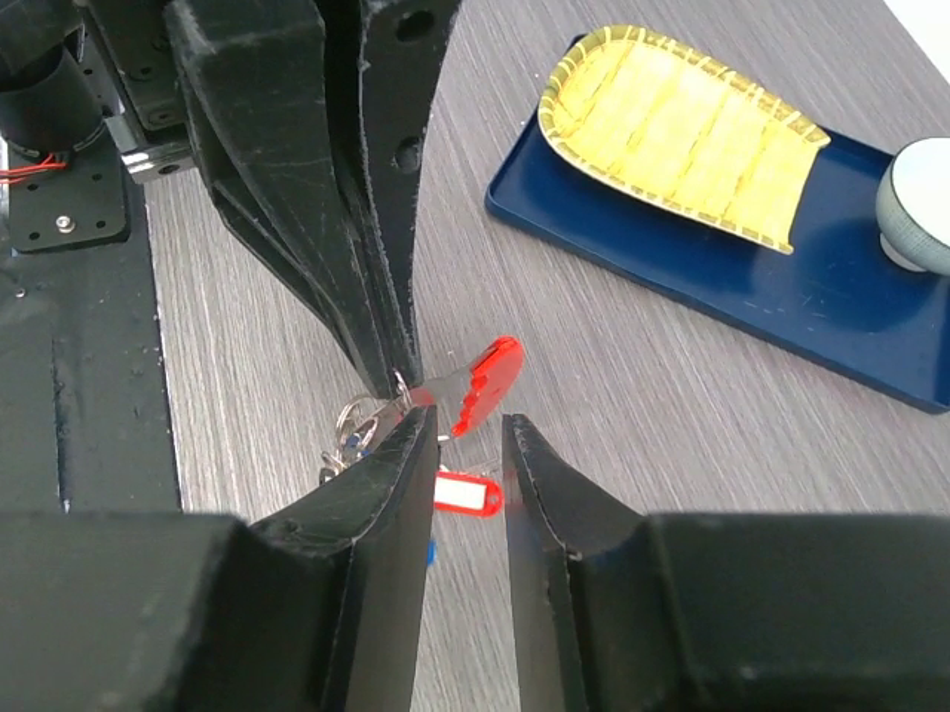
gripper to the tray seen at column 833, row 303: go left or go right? right
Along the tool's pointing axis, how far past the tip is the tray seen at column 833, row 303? approx. 21.9 cm
